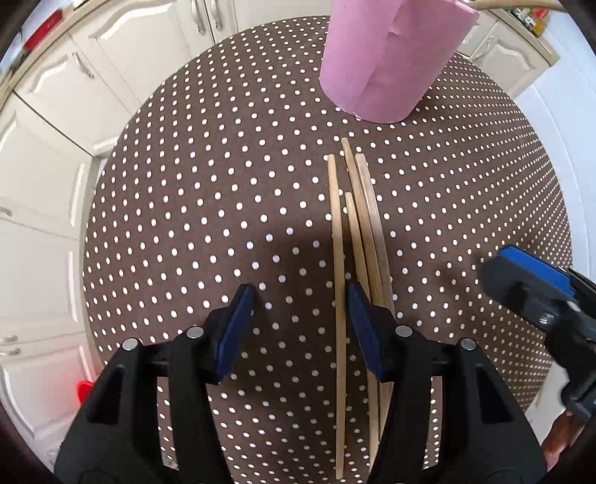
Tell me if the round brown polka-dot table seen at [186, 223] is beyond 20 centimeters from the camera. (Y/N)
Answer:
N.
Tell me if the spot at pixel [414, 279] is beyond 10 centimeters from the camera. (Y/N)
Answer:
Y.
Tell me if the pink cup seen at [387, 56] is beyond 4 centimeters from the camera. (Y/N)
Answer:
Y.
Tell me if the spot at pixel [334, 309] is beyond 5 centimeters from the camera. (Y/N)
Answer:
Y.
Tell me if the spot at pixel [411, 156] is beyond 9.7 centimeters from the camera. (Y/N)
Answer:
Y.
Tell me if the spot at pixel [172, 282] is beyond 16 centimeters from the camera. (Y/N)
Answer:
N.
